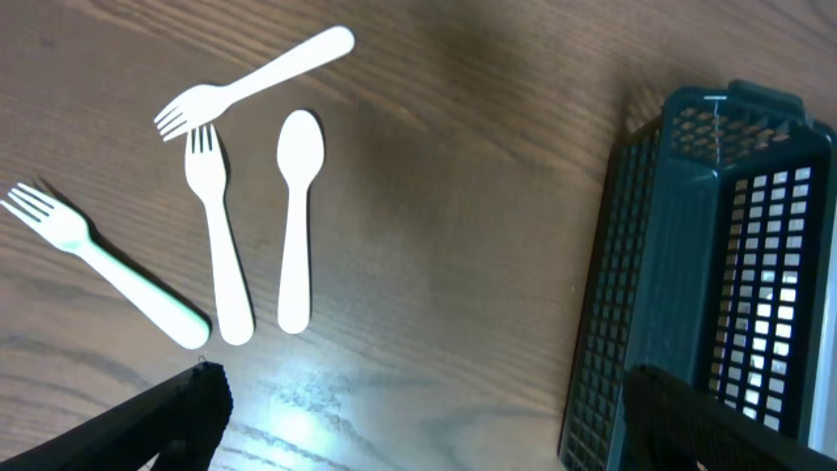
[request] left or right of the gripper, the white plastic fork at pixel <204, 157>?
A. right
B. left
[reply] B
[request] How far should you strafe to line up with the white utensil at pixel <45, 213>?
A. left 263 mm
B. right 263 mm
[reply] A
[request] The white spoon handle at pixel <294, 281> is how far from the camera?
A. 315 mm
B. 555 mm
C. 978 mm
[reply] A
[request] Is the white spoon handle at pixel <294, 281> located at the right of the gripper, in this picture?
A. Yes
B. No
[reply] B
[request] How far back from the lens is the white utensil at pixel <45, 213>?
A. 434 mm
B. 294 mm
C. 642 mm
[reply] B
